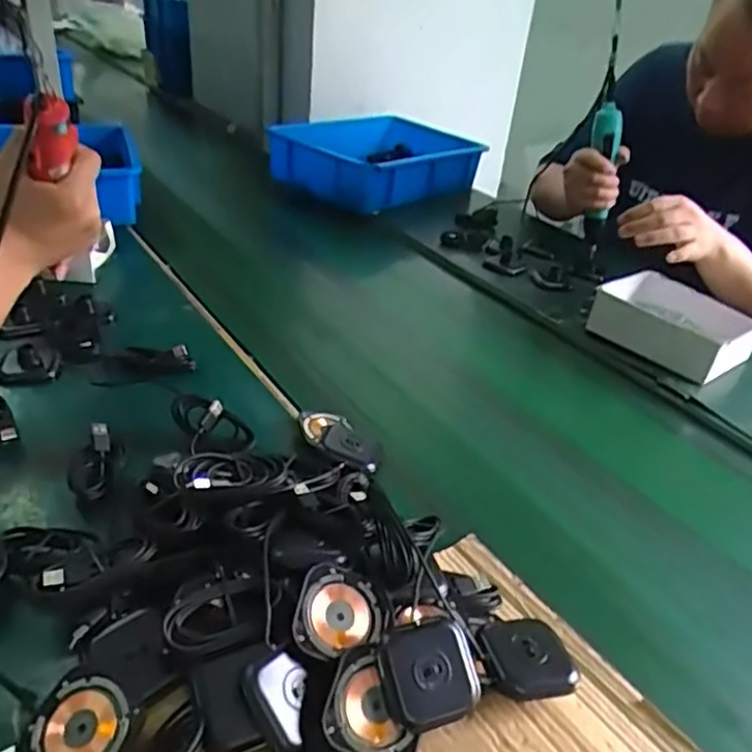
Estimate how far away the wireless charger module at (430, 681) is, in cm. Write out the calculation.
Edges: (413, 624), (442, 725)
Physical size ~ 6.4 cm
Size in pixels = sqrt((442 - 413)**2 + (725 - 624)**2) = 105 px
Focal length ~ 650 px
Distance from the camera = focal length * physical size / size in pixels = 650 * 6.4 / 105 = 39.6 cm
